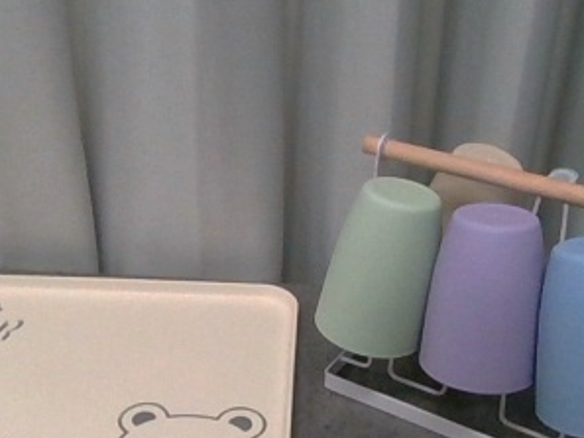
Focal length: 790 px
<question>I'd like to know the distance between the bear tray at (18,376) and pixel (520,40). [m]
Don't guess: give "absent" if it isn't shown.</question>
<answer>0.483m</answer>
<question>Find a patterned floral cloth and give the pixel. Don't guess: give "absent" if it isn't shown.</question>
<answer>absent</answer>
